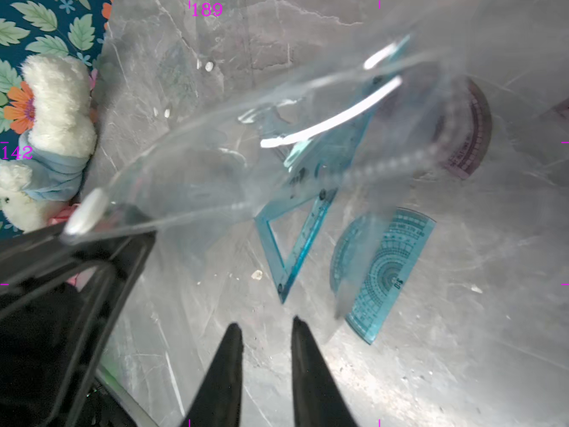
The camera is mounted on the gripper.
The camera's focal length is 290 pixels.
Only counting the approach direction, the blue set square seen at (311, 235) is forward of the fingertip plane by 14.0 cm.
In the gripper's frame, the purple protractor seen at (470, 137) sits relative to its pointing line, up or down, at 1.9 cm up.
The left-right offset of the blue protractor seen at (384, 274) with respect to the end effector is 9.4 cm right.
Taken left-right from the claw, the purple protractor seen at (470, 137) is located 14.6 cm right.
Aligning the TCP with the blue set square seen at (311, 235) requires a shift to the right.
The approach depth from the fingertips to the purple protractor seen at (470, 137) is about 12.9 cm.
